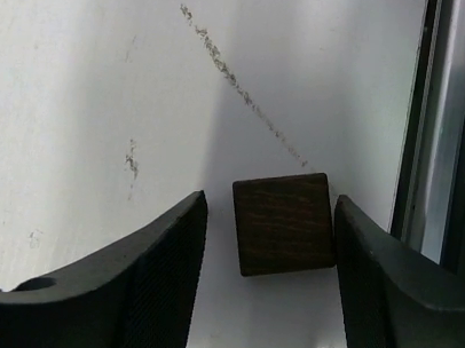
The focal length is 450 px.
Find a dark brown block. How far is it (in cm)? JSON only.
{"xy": [283, 213], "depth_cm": 13.8}
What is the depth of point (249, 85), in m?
0.16
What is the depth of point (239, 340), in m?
0.15
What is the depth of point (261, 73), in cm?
15.7
